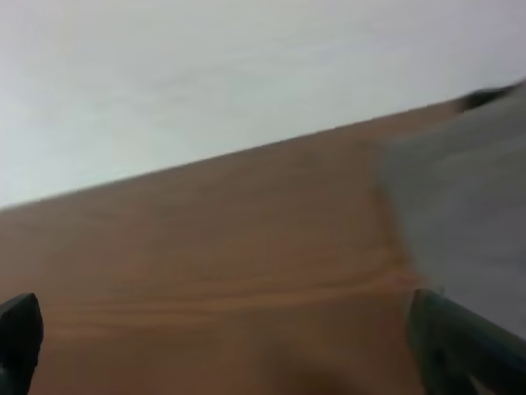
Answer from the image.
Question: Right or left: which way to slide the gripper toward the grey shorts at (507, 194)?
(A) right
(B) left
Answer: A

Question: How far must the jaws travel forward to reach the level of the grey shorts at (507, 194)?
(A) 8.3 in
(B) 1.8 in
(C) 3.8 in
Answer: A

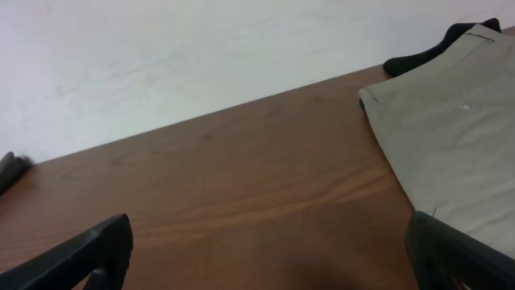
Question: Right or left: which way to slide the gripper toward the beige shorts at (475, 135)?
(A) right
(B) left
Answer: A

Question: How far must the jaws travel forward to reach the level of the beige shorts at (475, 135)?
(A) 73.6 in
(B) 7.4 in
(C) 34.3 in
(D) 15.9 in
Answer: B

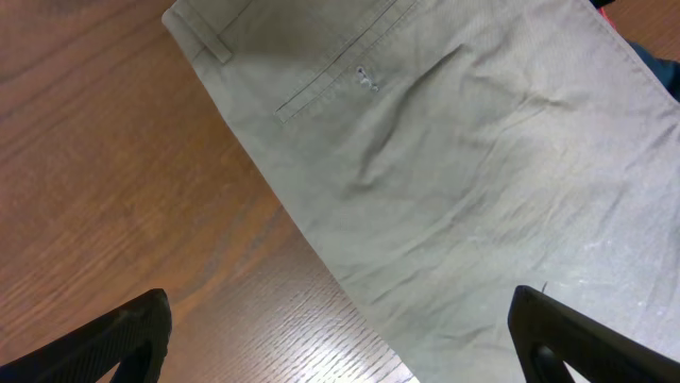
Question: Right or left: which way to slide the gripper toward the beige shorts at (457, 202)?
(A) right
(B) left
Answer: A

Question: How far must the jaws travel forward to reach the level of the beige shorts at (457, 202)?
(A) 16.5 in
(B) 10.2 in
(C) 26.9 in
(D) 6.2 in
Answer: D

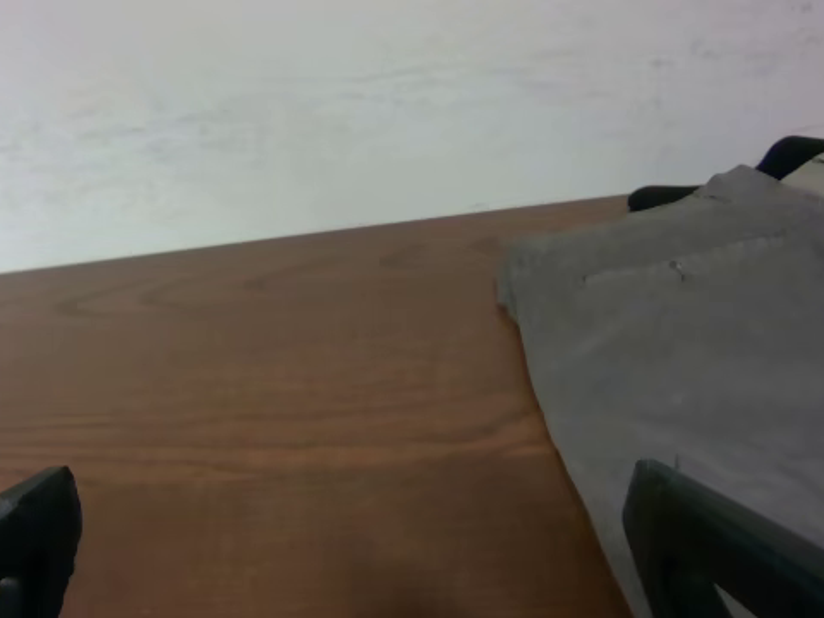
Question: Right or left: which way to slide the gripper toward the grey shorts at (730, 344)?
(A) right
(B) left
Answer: A

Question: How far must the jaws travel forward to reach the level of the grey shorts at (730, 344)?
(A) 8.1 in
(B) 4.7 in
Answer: A

